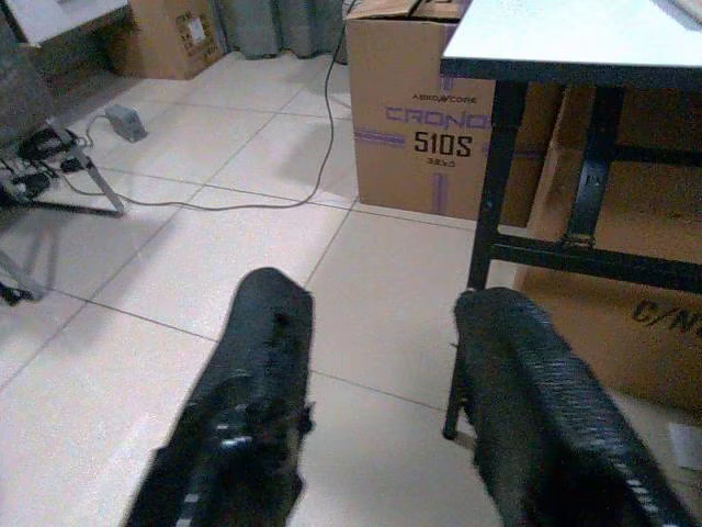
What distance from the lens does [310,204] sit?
128.8 cm

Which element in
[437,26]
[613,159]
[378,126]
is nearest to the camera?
[613,159]

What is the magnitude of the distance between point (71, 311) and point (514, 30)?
1.182 meters

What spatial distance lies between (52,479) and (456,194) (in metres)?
1.052

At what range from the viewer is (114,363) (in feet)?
3.268

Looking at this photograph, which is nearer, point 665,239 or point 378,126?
point 665,239

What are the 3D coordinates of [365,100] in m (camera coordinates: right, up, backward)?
(0.037, 0.371, -1.029)

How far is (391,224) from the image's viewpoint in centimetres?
119.1

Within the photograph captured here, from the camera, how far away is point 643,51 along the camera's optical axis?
30.1cm

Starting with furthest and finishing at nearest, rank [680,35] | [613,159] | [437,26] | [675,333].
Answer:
[437,26] → [675,333] → [613,159] → [680,35]

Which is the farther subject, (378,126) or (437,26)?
(378,126)

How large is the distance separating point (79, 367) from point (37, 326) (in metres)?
0.212

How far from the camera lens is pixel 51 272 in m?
1.233

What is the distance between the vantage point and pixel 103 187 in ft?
4.194

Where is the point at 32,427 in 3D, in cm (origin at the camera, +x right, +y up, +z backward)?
(-65.5, -34.4, -91.5)

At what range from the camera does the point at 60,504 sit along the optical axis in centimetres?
79.8

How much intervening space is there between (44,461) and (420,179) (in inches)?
39.84

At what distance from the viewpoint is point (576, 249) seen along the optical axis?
49.0cm

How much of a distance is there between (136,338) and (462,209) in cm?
86.1

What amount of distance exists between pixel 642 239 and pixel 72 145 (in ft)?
4.323

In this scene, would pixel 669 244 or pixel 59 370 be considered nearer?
pixel 669 244

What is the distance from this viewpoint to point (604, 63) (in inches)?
11.58

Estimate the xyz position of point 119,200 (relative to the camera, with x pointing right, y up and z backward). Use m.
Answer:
(-0.691, 0.179, -1.323)
